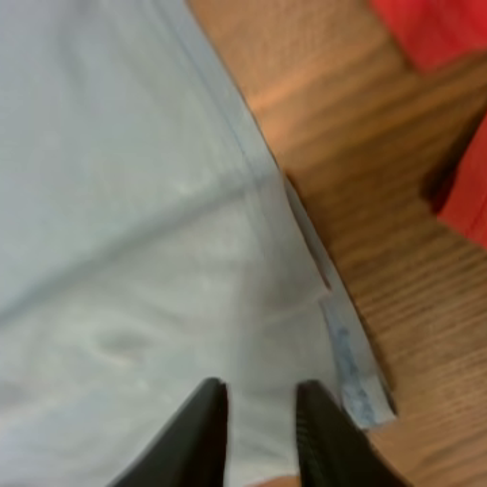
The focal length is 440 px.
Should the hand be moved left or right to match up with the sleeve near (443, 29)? Right.
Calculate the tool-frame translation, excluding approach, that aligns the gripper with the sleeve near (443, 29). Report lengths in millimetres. Right 55 mm and up 75 mm.
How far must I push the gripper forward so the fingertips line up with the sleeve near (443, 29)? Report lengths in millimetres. 75 mm.
